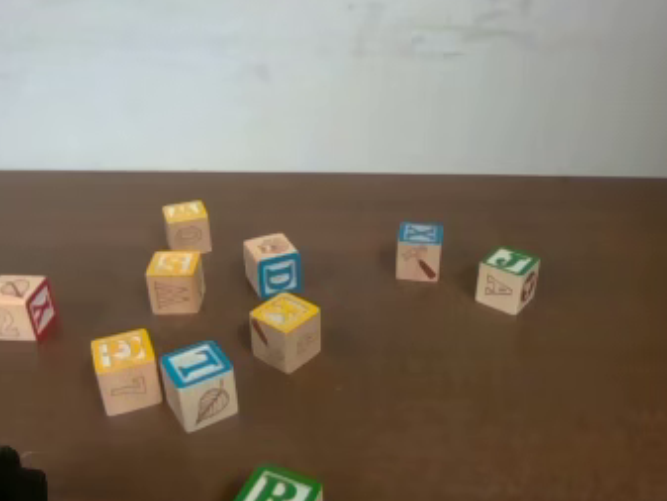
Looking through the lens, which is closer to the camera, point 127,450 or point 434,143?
point 127,450

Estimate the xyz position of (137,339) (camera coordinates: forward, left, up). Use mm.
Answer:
(349, 106, -48)

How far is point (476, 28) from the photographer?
55.4cm

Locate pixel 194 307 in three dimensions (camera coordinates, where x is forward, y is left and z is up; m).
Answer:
(0.423, 0.091, -0.038)

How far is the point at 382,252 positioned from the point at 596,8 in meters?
0.28

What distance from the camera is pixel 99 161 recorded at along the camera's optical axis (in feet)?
2.05

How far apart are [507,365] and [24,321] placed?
0.29 m

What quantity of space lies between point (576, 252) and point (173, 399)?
0.32 meters

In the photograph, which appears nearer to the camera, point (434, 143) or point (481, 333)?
point (481, 333)

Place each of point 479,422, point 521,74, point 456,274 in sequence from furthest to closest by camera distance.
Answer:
1. point 521,74
2. point 456,274
3. point 479,422

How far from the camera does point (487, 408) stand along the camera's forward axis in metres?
0.35

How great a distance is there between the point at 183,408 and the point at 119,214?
0.901 ft

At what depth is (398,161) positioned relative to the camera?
0.62 m

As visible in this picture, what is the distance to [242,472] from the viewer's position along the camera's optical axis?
0.31 metres

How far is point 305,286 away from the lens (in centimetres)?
45.2

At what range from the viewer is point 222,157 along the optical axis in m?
0.62

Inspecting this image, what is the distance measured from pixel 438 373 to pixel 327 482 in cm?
10.1

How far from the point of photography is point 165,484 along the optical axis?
0.30m

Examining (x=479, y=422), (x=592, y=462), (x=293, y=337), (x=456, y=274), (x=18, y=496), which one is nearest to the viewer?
(x=18, y=496)

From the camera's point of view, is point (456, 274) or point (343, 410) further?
point (456, 274)

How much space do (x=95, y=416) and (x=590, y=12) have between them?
0.50 metres

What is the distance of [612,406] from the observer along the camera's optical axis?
13.66 inches

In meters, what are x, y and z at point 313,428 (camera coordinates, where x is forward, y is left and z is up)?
(0.334, 0.010, -0.093)
